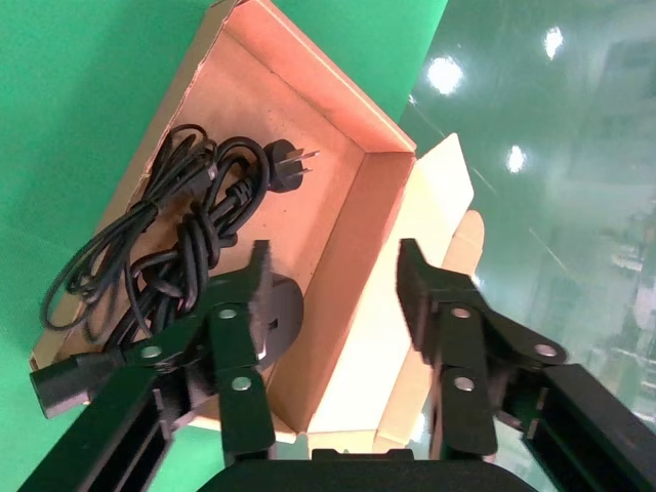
Query: The surface at (x=19, y=460) vs the surface at (x=226, y=411), which is nearer the lens?
Result: the surface at (x=226, y=411)
Query: So how far away from us is the surface at (x=44, y=300) in this picture? A rough figure will do. Don't use digits.
Result: twenty-two centimetres
Query: Identify the one closer to the camera: the surface at (x=255, y=410) or the surface at (x=35, y=210).
Result: the surface at (x=255, y=410)
Query: Estimate the distance from the camera to the surface at (x=363, y=267). A rough figure will do. Don't use digits.
Result: thirty-three centimetres
Query: How far off is the surface at (x=31, y=91) from the surface at (x=35, y=210)? A rough figure will do. Don't use digits.
Result: six centimetres
Query: What is the distance between the camera and the surface at (x=31, y=91)? A rough figure will do. Don't use digits.
Result: twenty-one centimetres
